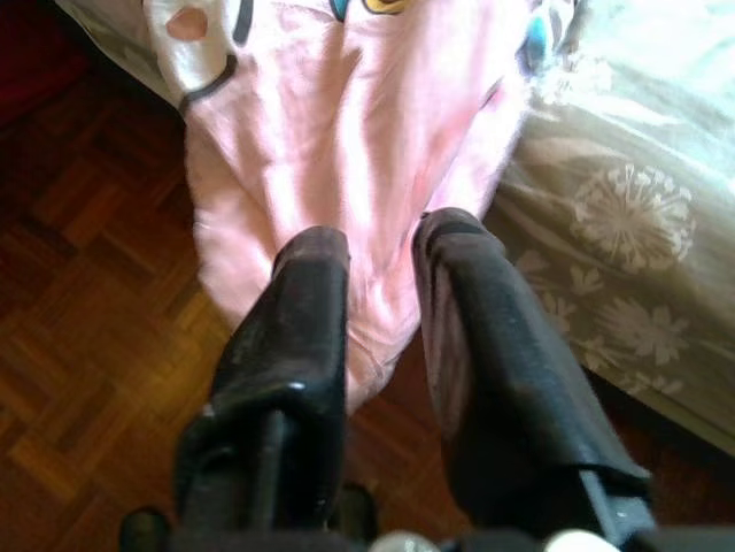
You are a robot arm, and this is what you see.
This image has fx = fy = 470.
**Give the depth of the pale floral sheet at pixel <620, 219> relative to the camera.**
36.7 cm

**Need to know the nearer one: pixel <57, 404> or pixel <593, 133>.**
pixel <593, 133>

**Which of the two, pixel <151, 167> or pixel <672, 270>, is further from the camera?**
pixel <151, 167>

**How far does the camera sit from pixel <655, 332>?**
44.5 cm

